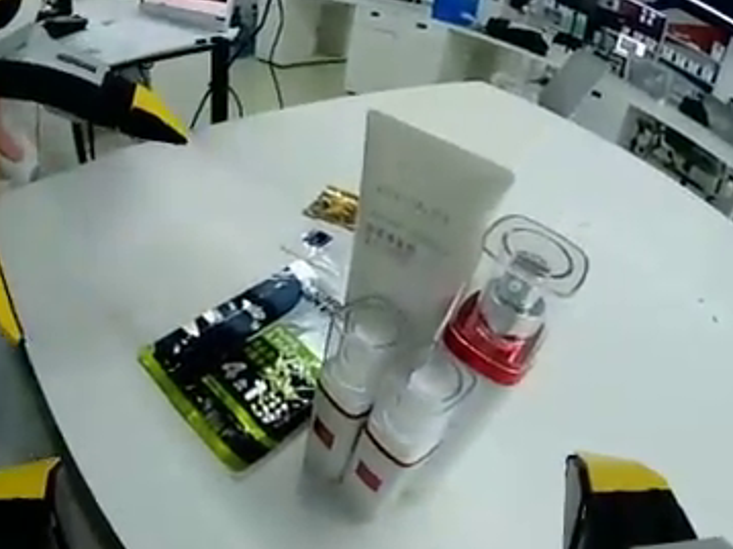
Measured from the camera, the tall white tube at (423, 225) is 160 mm away.
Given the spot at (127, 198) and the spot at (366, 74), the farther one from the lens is the spot at (366, 74).
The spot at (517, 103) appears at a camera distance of 1006 mm.
